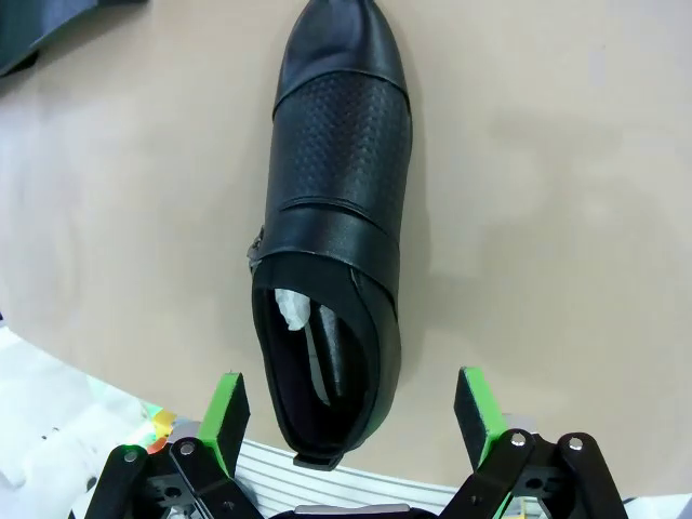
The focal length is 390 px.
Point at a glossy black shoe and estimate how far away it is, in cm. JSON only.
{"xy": [325, 249], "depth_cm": 16.9}
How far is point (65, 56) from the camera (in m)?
0.306
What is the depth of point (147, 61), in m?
0.273
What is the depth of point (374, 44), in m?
0.188
